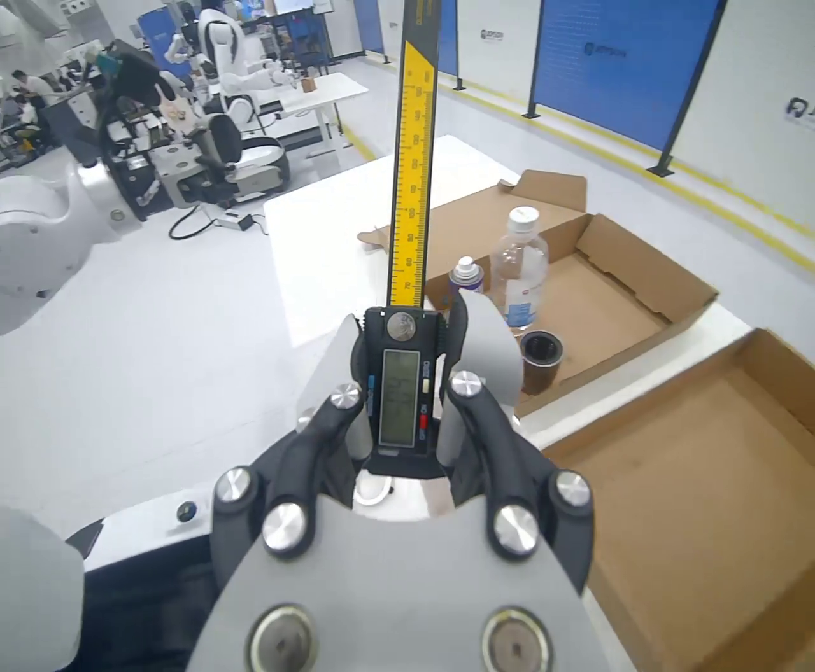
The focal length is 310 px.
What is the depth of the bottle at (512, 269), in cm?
34.3
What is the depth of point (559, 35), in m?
2.32
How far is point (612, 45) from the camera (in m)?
1.98
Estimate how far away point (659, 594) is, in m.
0.25
